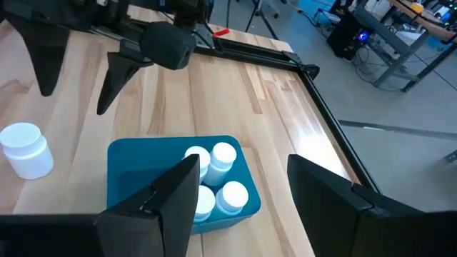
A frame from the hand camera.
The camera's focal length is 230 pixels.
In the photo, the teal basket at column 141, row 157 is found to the left of the gripper.
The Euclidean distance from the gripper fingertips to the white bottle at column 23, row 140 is 281 millimeters.
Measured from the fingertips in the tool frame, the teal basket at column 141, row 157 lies 135 millimeters left, 102 millimeters down and 202 millimeters forward.
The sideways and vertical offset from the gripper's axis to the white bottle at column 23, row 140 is 239 millimeters left and 48 millimeters down.
